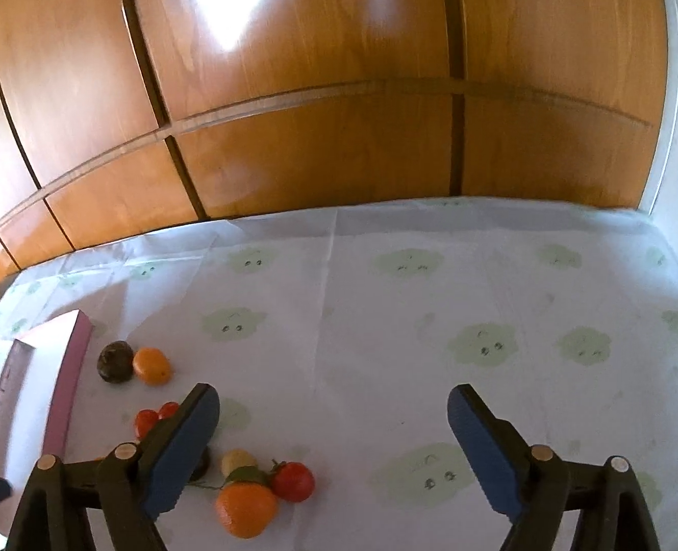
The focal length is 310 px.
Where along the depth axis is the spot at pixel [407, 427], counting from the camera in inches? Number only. 7.8
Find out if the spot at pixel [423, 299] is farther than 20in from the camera No
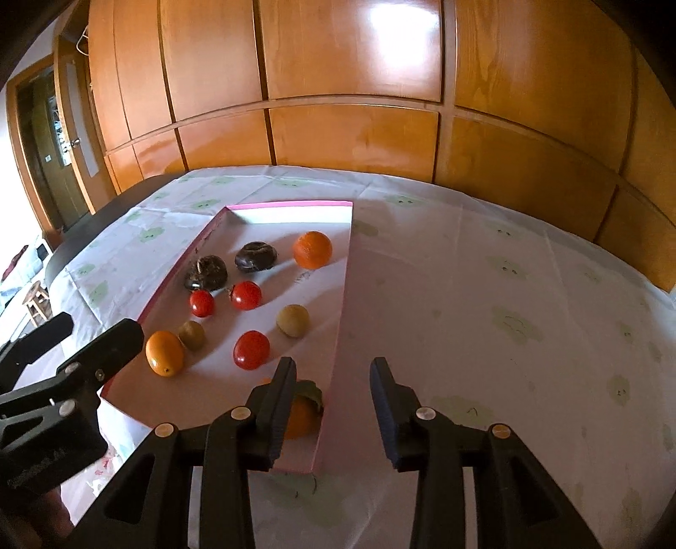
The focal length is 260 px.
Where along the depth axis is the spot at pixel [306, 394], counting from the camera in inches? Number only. 5.7
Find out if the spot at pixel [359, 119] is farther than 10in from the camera Yes
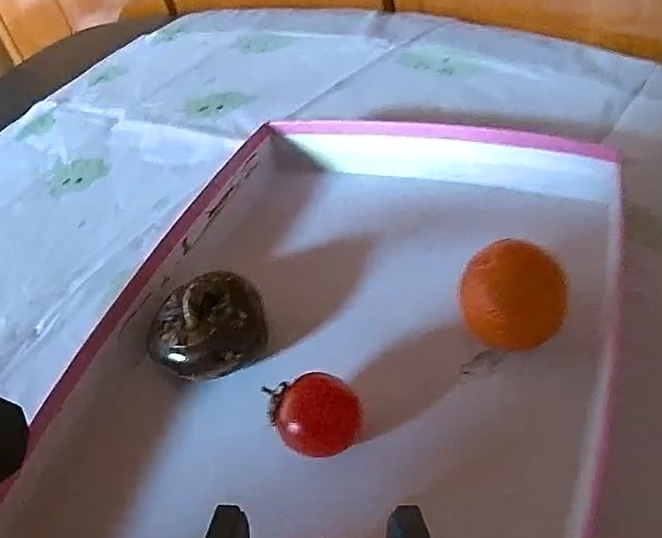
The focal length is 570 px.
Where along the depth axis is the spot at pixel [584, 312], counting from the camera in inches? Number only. 8.0
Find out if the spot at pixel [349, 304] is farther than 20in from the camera No
